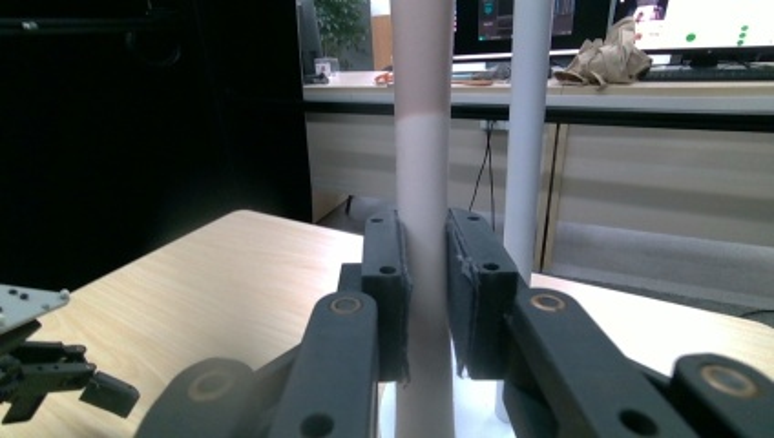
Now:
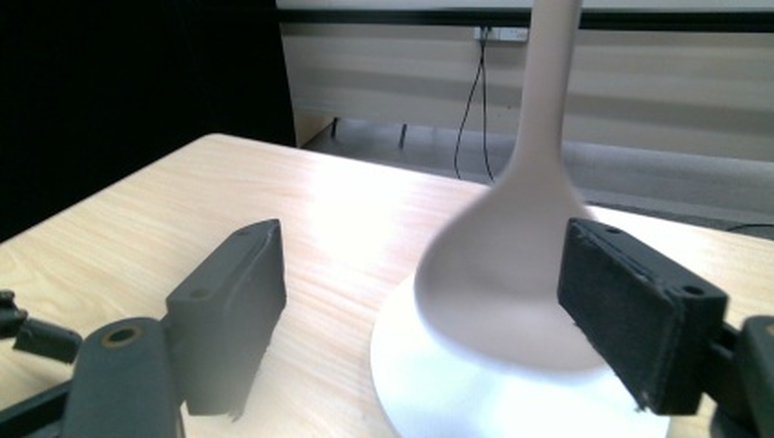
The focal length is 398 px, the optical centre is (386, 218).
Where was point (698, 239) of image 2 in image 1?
[684, 319]
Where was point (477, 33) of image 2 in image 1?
[483, 124]
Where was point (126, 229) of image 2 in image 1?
[160, 294]
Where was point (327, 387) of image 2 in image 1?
out of view
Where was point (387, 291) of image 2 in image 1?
hidden
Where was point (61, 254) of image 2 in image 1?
[100, 315]
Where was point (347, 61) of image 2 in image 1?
[364, 145]
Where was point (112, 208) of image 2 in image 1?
[148, 275]
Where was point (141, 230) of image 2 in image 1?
[173, 296]
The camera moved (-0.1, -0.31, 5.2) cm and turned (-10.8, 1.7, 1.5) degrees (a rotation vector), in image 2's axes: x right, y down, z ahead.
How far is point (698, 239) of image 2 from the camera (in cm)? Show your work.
Match in image 1: (684, 319)
Lens distortion: small
Corrected for the turn = (684, 319) rotated by (10.8, -1.7, -1.5) degrees = (660, 233)
Parallax in x = 660 − 698 = -38 px
Pixels from centre = 660 − 386 = 274 px
Depth = (focal length × move right − pixels from centre × move ahead) ÷ parallax = (398 × (-0.1) − 274 × 5.2) ÷ (-38) = (-39.8 − 1424.8) ÷ (-38) = -1464.6 ÷ (-38) = 38.5 cm
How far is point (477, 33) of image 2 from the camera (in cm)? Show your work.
Match in image 1: (483, 124)
Lens distortion: small
Corrected for the turn = (483, 124) rotated by (10.8, -1.7, -1.5) degrees = (473, 38)
Parallax in y = 38 − 33 = 5 px, too small to triangulate
Depth by eye ≈ 135.0 cm
